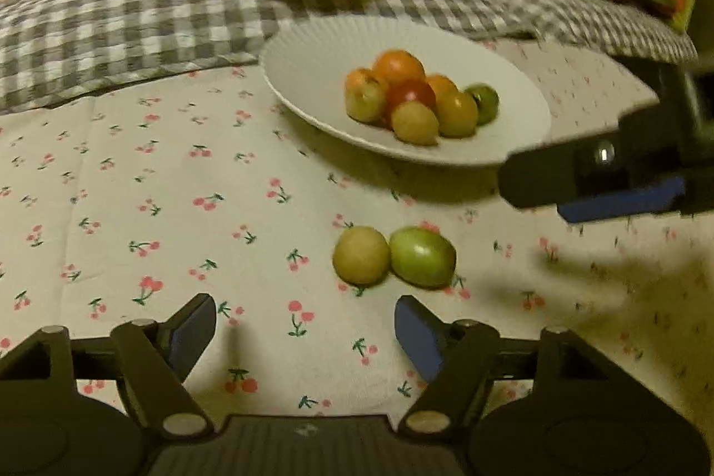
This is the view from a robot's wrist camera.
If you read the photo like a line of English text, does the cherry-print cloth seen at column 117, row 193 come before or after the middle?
Before
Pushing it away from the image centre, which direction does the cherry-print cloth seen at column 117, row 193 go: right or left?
Left
